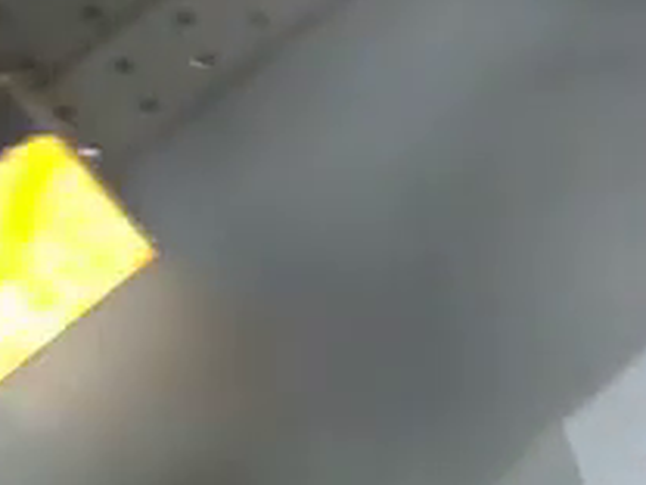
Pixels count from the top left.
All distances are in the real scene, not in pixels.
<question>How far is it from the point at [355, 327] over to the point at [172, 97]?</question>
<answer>around 103 mm</answer>
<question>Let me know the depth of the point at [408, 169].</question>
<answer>around 326 mm</answer>
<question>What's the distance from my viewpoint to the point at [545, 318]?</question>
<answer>around 293 mm</answer>
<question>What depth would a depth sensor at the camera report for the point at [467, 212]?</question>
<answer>around 314 mm</answer>
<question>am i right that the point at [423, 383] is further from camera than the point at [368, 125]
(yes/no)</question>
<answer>no</answer>
